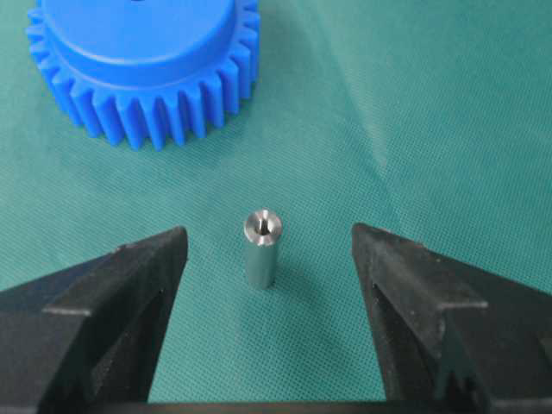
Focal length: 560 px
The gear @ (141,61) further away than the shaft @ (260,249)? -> Yes.
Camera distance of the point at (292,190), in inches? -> 8.3 in.
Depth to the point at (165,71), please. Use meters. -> 0.197 m.
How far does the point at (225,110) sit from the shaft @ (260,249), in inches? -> 3.3 in.
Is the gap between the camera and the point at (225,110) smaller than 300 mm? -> Yes.
